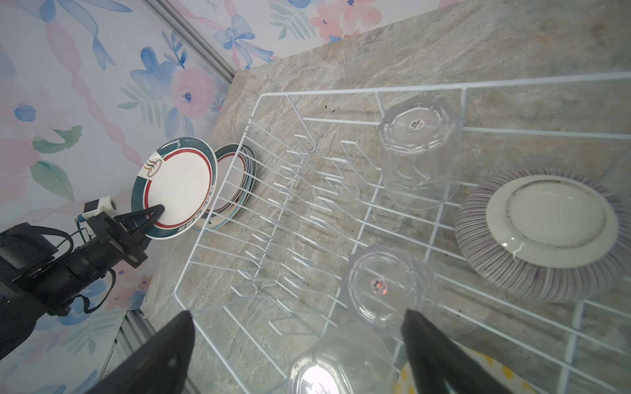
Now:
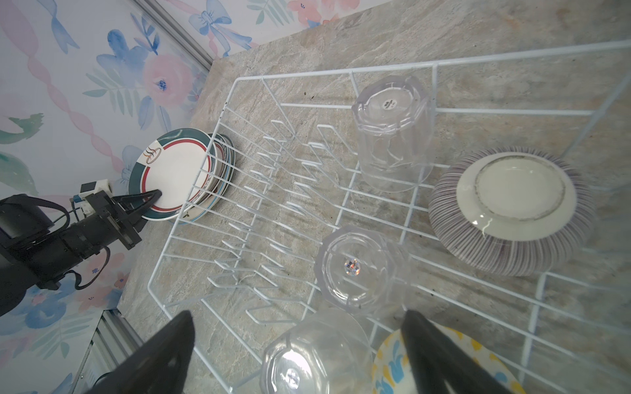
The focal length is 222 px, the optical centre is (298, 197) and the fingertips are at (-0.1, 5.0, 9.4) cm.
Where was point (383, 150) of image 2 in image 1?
[407, 166]
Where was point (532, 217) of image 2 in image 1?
[570, 245]
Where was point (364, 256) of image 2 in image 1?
[391, 276]
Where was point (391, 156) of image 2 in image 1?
[418, 174]
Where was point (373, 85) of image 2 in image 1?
[400, 105]
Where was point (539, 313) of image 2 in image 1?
[577, 343]
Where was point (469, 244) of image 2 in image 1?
[500, 267]
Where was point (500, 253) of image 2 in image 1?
[534, 278]
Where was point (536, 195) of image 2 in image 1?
[574, 223]
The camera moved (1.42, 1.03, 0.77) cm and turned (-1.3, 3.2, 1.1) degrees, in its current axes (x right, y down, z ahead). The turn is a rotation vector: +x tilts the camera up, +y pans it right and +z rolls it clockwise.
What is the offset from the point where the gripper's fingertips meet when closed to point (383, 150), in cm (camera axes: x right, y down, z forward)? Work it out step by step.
Same point in image 1: (407, 166)
Lens distortion: small, but non-square pixels can throw off triangulation
Estimated depth ≈ 22.1 cm
Right of the camera ≈ 8.5 cm
Down from the camera ≈ -4.4 cm
Offset = (right, down, depth) - fingertips = (8.5, -4.4, 22.1) - (-0.1, 5.0, 9.4) = (8.6, -9.4, 12.7) cm
Would closing now pinch that exact spot? no
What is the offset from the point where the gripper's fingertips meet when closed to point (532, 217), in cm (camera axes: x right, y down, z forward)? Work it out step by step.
Same point in image 1: (570, 245)
Lens distortion: small, but non-square pixels can throw off triangulation
Estimated depth ≈ 15.6 cm
Right of the camera ≈ 16.6 cm
Down from the camera ≈ 1.3 cm
Offset = (right, down, depth) - fingertips = (16.6, 1.3, 15.6) - (-0.1, 5.0, 9.4) = (16.7, -3.7, 6.2) cm
Would closing now pinch that exact spot? no
